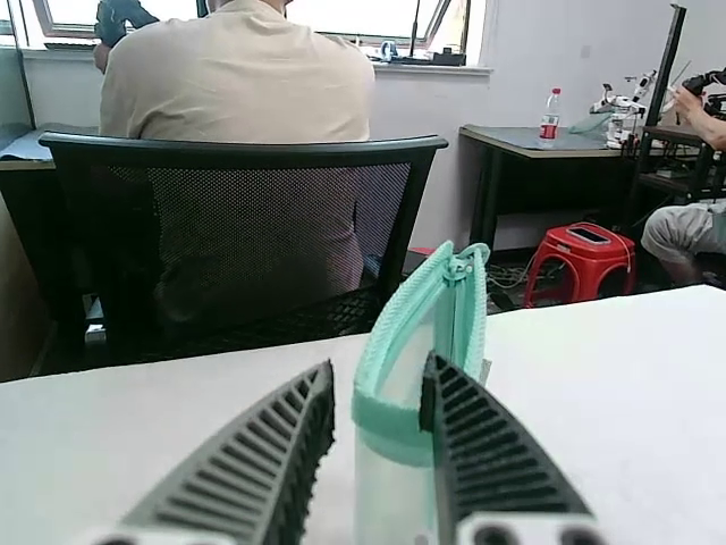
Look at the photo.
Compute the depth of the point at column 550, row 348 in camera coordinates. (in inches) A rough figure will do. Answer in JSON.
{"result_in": 17}
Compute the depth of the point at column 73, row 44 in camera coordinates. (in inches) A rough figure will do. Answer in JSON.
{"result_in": 58}
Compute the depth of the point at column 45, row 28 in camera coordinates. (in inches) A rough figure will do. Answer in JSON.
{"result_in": 58}
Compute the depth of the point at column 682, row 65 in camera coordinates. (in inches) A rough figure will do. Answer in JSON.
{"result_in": 82}
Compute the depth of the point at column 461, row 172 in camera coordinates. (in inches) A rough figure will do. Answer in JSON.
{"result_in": 84}
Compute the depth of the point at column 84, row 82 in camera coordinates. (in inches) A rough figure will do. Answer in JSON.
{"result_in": 59}
